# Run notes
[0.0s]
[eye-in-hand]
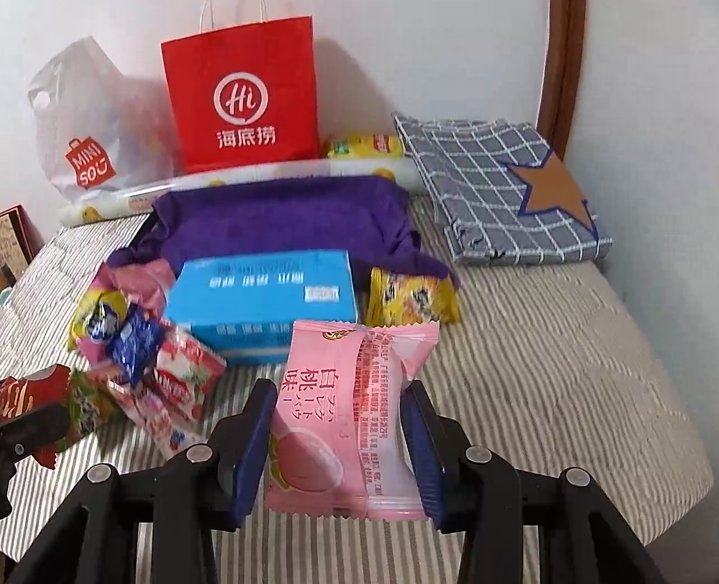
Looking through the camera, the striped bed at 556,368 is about twenty-eight centimetres away.
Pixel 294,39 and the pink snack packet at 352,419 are forty-eight centimetres apart.
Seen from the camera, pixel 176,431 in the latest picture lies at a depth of twenty-one centimetres.
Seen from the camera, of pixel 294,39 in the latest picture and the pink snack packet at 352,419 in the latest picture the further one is pixel 294,39 in the latest picture.
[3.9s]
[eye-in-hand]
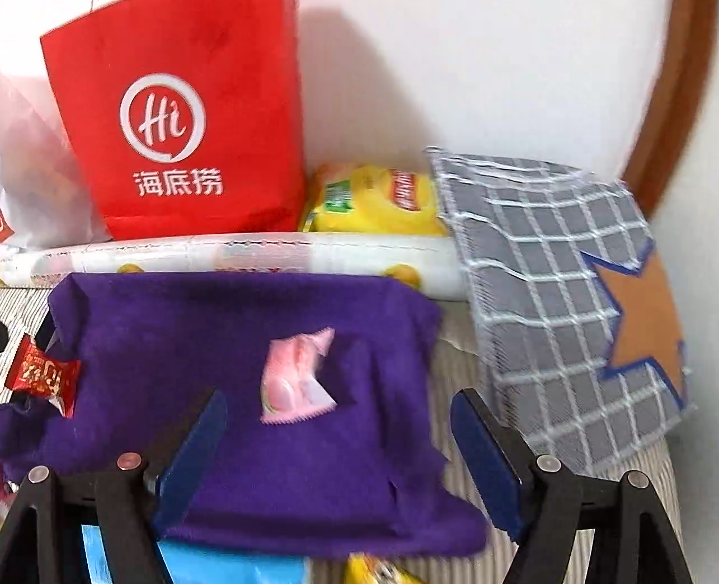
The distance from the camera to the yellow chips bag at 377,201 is thirty-four centimetres.
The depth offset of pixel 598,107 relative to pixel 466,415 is twenty-two centimetres.
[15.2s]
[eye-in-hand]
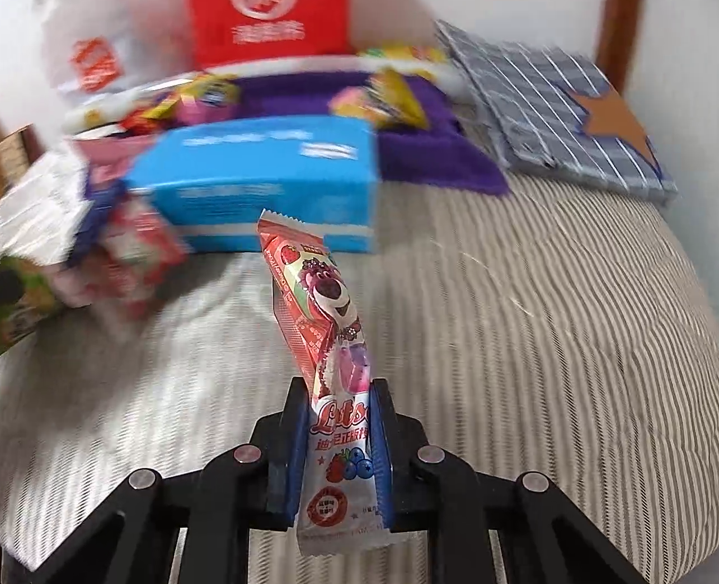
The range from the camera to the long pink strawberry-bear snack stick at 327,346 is twelve centimetres.
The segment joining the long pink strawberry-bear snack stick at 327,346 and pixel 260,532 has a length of nine centimetres.
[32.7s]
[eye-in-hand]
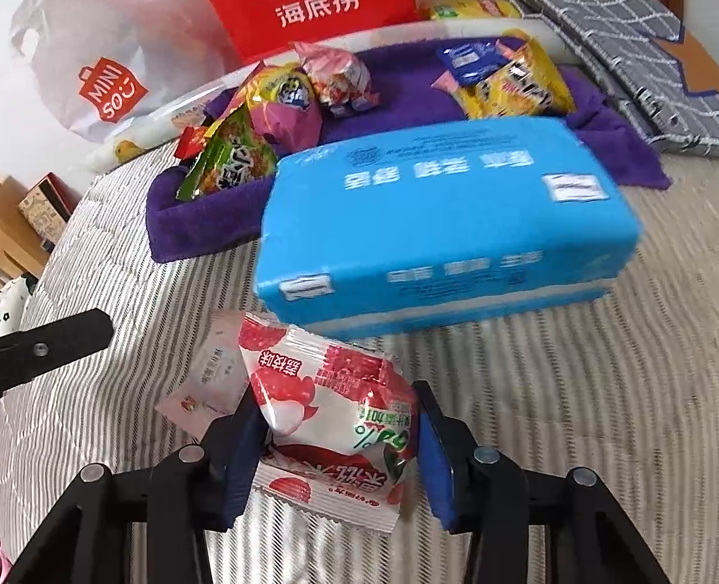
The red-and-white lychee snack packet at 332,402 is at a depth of nine centimetres.
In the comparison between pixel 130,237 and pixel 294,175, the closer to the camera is pixel 294,175.
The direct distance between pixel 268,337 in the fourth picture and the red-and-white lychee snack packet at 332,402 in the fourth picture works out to three centimetres.
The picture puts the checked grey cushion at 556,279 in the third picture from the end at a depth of twenty-eight centimetres.
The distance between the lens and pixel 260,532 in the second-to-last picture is eleven centimetres.
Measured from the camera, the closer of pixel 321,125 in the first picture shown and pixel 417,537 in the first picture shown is pixel 417,537 in the first picture shown.
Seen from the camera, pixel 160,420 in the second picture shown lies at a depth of twenty-one centimetres.
